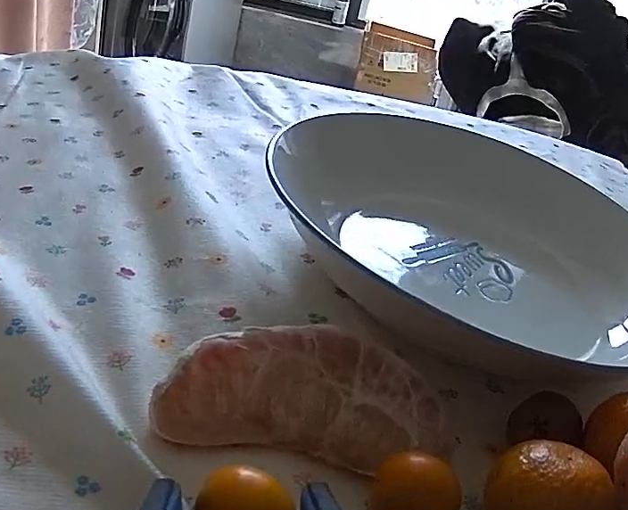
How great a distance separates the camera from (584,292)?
310 mm

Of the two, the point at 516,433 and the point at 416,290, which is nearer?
the point at 516,433

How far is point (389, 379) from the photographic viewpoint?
20.1cm

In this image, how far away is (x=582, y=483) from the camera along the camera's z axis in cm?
15.8

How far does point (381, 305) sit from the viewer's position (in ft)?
0.73

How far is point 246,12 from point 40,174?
263.6cm

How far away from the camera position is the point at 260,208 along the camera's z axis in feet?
1.03

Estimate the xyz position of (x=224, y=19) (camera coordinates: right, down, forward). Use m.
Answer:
(-0.337, -0.949, 2.522)

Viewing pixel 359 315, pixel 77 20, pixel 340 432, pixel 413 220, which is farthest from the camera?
pixel 77 20

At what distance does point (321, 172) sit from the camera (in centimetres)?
31.0

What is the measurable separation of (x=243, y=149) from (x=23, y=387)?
22.3 centimetres

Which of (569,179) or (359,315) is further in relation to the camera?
(569,179)

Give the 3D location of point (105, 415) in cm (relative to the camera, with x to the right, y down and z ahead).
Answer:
(-5.7, 4.4, 17.3)

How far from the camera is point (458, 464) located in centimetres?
20.1

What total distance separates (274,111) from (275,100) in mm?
30

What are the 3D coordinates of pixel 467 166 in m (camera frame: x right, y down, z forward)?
(0.085, -0.050, 0.361)

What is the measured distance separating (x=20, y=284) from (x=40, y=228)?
5.0 cm

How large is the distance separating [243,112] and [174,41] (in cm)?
170.4

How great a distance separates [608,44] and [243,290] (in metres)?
1.18

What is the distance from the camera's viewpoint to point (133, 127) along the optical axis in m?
0.35

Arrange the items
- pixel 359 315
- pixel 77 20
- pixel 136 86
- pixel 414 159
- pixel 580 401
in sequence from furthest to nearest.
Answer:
pixel 77 20
pixel 136 86
pixel 414 159
pixel 359 315
pixel 580 401

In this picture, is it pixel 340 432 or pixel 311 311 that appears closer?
pixel 340 432

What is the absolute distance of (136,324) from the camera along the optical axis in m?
0.22
